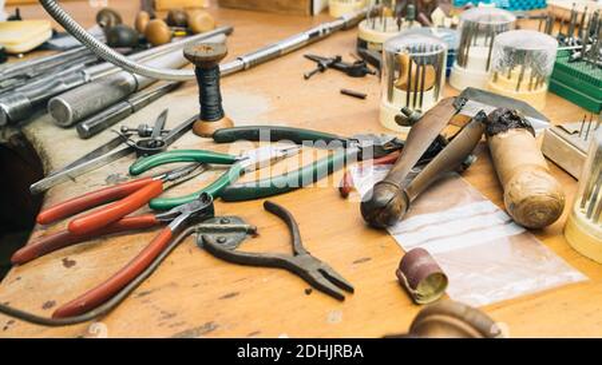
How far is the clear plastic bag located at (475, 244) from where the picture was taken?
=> Looks like 45.6 cm.
